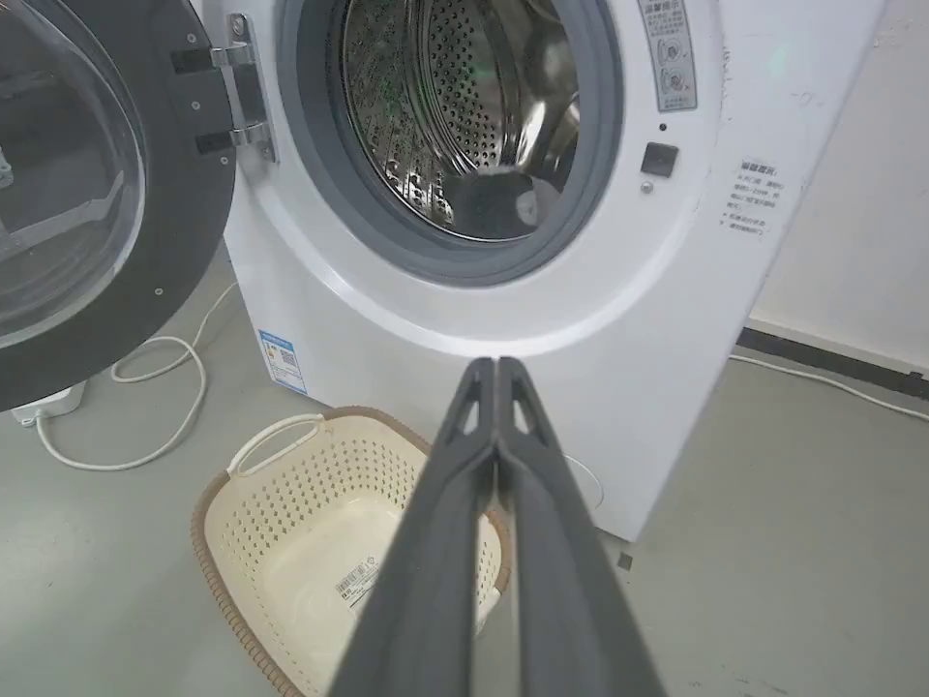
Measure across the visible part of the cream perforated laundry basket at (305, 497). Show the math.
True span ≈ 25.9 cm
Edges: (243, 645), (343, 409)
Apparent span = √((343 - 243)² + (645 - 409)²) = 256 px
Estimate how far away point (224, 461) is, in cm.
70.0
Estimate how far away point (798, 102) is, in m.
0.275
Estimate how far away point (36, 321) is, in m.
0.366
